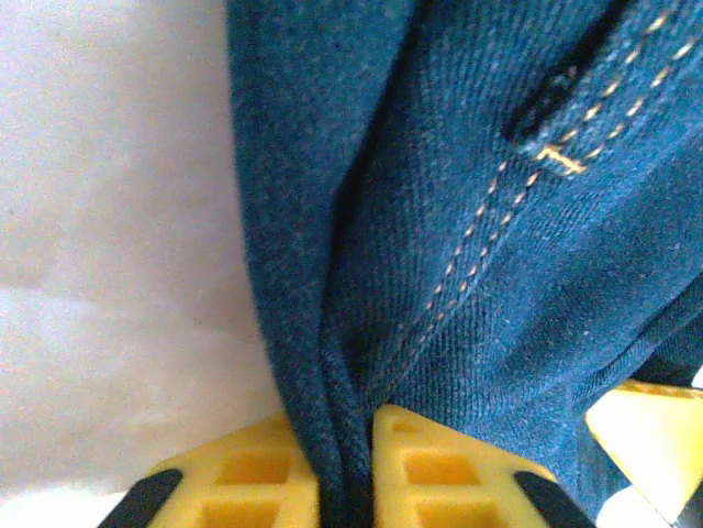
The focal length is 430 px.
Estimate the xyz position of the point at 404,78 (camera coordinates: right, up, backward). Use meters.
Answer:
(0.011, 0.033, -0.075)

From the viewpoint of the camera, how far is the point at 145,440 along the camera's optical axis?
0.268ft

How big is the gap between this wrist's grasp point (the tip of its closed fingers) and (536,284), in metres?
0.064

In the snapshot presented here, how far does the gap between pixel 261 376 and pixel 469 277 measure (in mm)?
50

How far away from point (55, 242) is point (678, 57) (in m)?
0.118

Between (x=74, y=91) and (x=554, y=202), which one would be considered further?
(x=554, y=202)

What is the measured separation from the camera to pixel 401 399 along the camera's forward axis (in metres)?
0.102

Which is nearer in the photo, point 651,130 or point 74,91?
point 74,91

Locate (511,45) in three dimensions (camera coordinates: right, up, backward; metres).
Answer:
(0.030, 0.040, -0.077)

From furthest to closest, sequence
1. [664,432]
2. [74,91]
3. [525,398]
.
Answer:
[664,432]
[525,398]
[74,91]

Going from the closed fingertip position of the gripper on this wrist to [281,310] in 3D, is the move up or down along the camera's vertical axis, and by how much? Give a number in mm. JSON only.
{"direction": "up", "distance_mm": 27}

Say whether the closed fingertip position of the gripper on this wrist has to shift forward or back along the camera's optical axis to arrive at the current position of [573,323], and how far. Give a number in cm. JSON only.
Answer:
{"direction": "forward", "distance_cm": 3.6}

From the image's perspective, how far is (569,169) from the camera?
0.314 ft

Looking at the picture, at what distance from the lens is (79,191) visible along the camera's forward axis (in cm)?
6.3

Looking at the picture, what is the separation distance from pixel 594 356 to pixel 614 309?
19 mm

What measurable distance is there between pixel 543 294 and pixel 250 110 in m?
0.095

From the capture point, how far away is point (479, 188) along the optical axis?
90mm

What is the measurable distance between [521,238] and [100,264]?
90 millimetres

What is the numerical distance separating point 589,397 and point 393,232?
5.51 inches

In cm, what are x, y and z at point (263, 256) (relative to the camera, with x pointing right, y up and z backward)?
(-1.3, 0.2, -7.1)

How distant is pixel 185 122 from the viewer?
0.223ft

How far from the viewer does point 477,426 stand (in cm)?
11.5

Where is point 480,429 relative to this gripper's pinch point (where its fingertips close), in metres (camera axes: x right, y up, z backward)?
(0.036, -0.010, -0.023)

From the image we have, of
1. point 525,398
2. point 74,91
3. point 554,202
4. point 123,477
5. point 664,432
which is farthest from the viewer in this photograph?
point 664,432

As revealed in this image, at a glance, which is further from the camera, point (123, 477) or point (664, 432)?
point (664, 432)

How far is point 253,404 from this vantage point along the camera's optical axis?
9.3 centimetres

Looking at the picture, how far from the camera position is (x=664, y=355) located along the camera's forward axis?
0.183m
